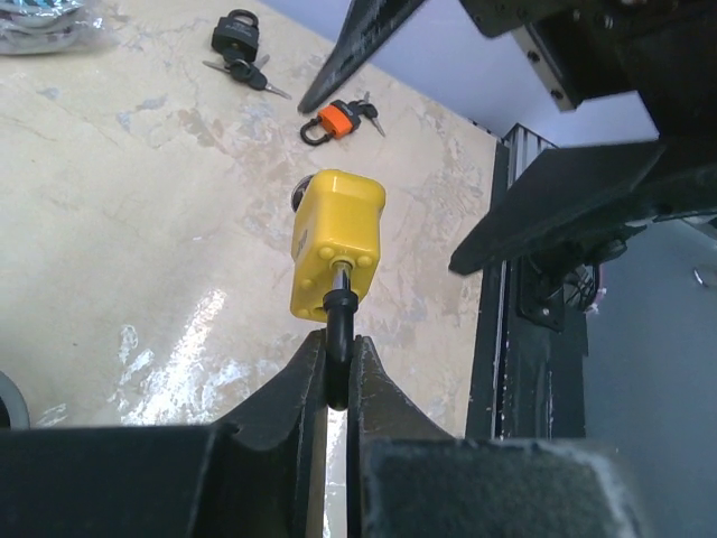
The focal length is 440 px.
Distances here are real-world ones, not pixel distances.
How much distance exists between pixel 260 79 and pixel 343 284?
1.665 ft

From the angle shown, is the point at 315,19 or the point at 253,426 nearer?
the point at 253,426

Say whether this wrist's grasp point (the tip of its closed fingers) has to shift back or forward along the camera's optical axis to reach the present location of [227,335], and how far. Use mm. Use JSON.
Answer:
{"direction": "forward", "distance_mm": 247}

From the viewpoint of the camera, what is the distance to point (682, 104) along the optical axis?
14.4 cm

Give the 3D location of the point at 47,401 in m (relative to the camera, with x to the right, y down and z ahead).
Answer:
(-0.234, 0.095, 0.318)

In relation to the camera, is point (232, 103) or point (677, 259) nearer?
point (232, 103)

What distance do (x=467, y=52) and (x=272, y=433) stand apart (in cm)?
73.9

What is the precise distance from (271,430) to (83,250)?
386 mm

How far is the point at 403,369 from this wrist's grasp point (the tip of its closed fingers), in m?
0.32

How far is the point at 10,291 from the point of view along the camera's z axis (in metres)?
0.34

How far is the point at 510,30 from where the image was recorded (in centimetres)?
16.8

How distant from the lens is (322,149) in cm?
55.8

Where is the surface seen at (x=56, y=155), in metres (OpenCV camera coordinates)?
(-0.294, -0.111, 0.410)

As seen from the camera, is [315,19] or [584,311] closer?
[584,311]

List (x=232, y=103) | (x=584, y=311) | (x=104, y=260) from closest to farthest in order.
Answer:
(x=104, y=260) < (x=232, y=103) < (x=584, y=311)

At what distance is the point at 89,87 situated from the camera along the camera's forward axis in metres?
0.46

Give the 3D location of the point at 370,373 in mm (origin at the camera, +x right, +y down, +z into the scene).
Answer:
(1, 25, 107)

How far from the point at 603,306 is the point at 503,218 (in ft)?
1.73

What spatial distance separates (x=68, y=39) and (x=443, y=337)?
516 mm

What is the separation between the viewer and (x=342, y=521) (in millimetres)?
359

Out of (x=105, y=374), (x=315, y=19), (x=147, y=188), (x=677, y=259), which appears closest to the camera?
(x=105, y=374)

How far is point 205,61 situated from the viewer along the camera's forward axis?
548mm

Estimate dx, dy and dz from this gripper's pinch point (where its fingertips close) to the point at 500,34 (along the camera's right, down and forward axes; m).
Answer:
(0.062, -0.119, 0.024)

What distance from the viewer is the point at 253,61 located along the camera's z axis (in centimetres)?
57.2

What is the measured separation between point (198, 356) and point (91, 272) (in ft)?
0.39

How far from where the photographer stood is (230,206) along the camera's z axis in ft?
1.51

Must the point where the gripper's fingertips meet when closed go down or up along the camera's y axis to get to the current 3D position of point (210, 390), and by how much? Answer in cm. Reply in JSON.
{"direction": "down", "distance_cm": 7.5}
